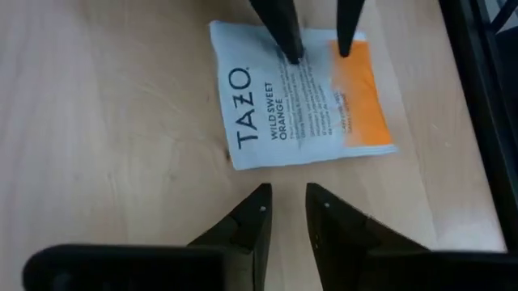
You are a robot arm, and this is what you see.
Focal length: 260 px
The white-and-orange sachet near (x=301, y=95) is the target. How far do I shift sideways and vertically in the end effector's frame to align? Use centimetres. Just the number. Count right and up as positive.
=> 0.8, 3.7
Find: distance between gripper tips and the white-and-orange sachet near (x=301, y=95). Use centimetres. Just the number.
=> 4.4
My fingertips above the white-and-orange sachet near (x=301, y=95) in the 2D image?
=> no
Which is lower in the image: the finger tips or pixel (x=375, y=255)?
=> pixel (x=375, y=255)
